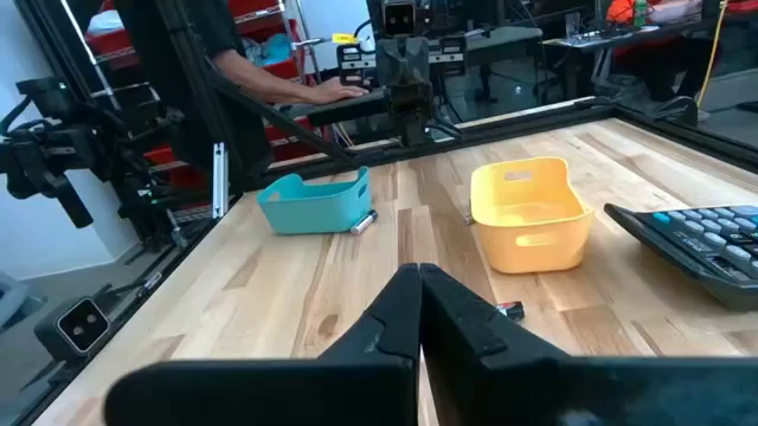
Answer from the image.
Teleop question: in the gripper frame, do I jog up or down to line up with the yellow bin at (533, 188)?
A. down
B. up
A
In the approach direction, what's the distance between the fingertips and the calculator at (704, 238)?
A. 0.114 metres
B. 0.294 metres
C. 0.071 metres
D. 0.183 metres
D
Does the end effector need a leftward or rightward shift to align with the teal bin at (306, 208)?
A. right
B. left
B
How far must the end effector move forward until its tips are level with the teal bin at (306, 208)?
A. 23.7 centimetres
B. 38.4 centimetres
B
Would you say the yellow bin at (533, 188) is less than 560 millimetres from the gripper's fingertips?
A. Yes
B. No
A
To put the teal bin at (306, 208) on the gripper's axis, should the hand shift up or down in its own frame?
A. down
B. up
A
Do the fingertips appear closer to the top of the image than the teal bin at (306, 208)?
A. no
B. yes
A
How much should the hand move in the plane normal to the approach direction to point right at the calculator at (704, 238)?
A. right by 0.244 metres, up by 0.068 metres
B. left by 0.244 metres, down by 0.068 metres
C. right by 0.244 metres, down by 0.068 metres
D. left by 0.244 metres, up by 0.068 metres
C
